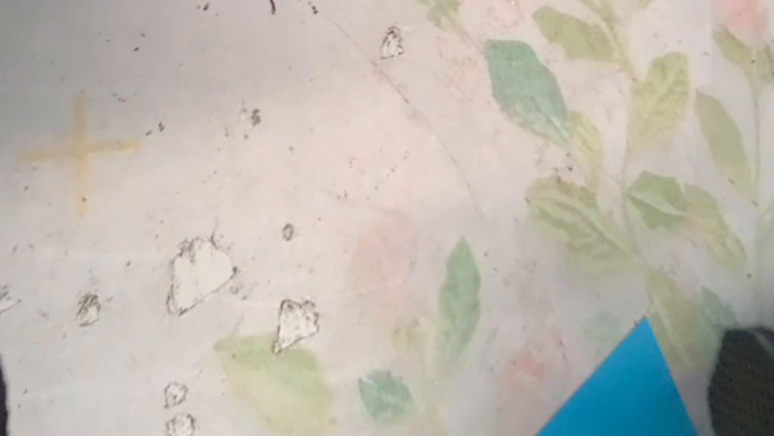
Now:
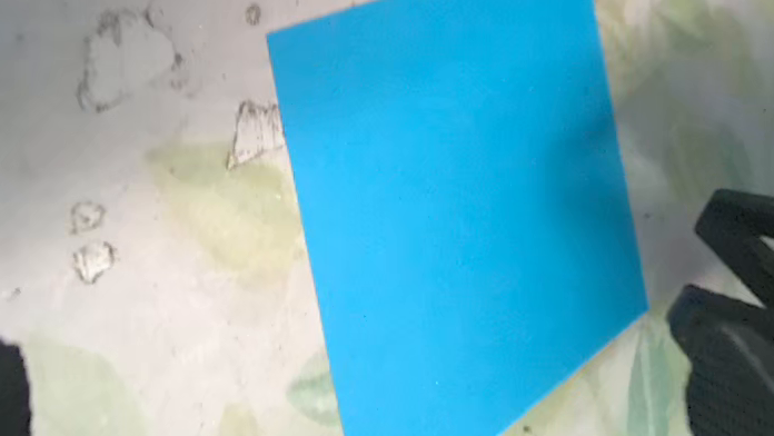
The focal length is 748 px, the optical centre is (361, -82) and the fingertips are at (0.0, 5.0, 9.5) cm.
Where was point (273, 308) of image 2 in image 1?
out of view
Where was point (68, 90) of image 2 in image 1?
[160, 300]
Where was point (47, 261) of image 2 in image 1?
[148, 430]
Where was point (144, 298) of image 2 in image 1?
out of view
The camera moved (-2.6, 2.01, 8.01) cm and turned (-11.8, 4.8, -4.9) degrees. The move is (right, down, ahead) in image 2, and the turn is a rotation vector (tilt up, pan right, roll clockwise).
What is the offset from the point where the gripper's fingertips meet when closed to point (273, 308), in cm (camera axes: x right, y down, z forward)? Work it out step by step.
Same point in image 1: out of view, so can't triangulate
Depth ≈ 17.4 cm
Right of the camera ≈ -2.0 cm
Down from the camera ≈ 8.4 cm
Offset = (right, down, depth) − fingertips = (-2.0, 8.4, 17.4) − (0.0, 5.0, 9.5) = (-2.0, 3.4, 7.9) cm
Between the fingers? no
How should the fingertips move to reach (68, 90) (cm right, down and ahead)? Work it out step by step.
Same point in image 1: (160, 300)
Lens distortion: small, but non-square pixels can throw off triangulation
Depth ≈ 15.2 cm
Right of the camera ≈ -5.9 cm
Down from the camera ≈ 3.2 cm
Offset = (right, down, depth) − fingertips = (-5.9, 3.2, 15.2) − (0.0, 5.0, 9.5) = (-5.9, -1.8, 5.7) cm
Between the fingers? no
